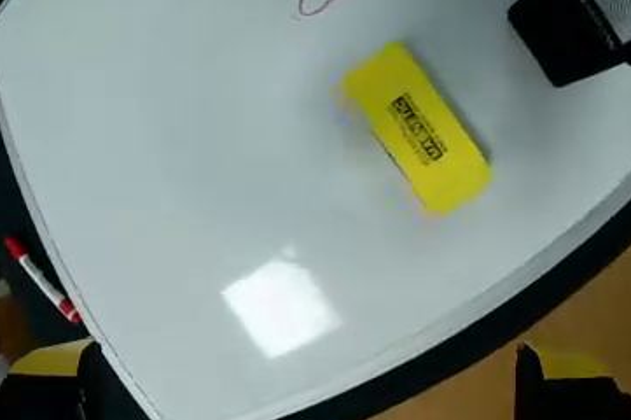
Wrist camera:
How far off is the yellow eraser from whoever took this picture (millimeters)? 225
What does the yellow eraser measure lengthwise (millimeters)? 109
